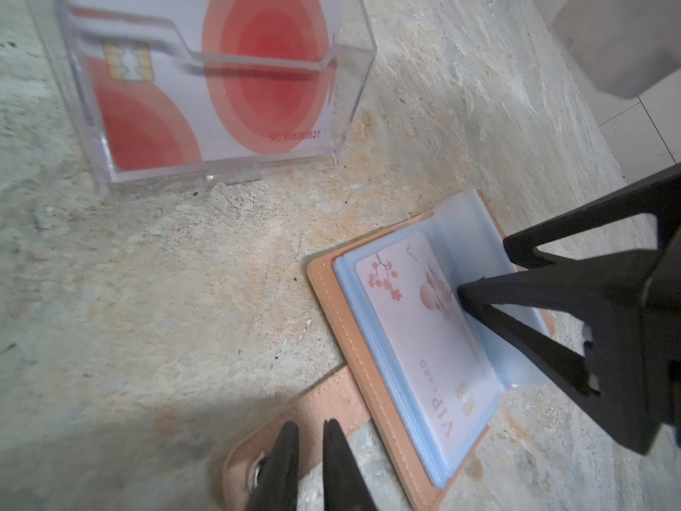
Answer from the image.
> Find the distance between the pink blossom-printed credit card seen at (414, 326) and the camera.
It's about 5.0 inches away.
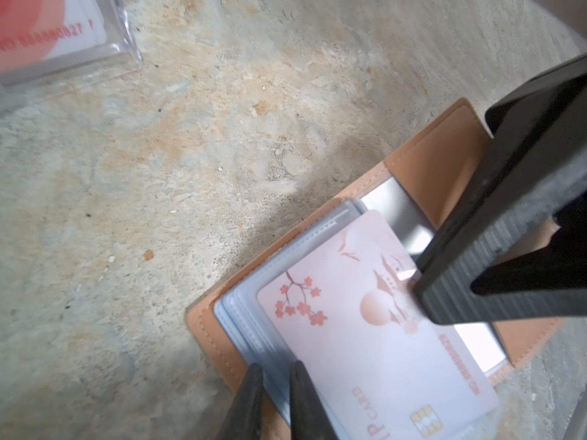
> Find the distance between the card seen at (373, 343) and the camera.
It's about 3.5 inches away.
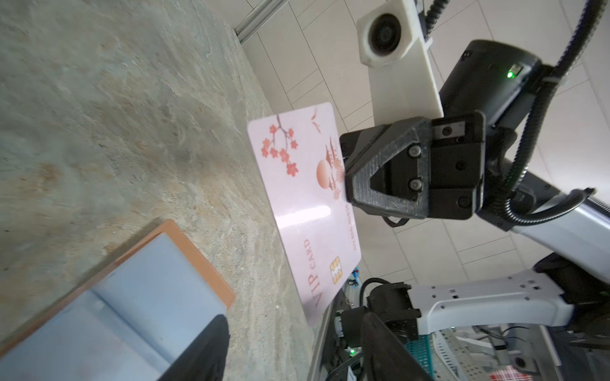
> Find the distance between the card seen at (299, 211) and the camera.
It's about 3.7 inches away.
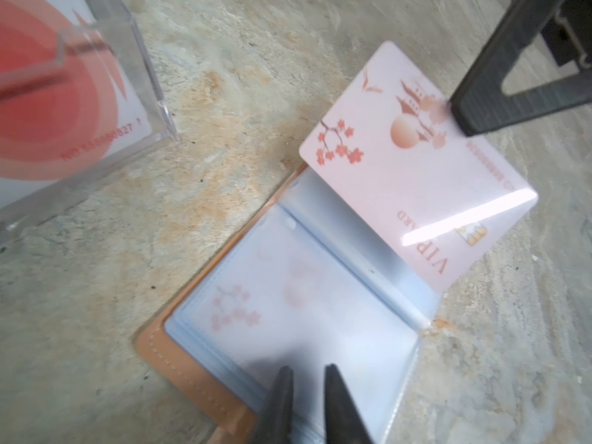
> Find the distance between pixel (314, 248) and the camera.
It's about 4.8 inches away.
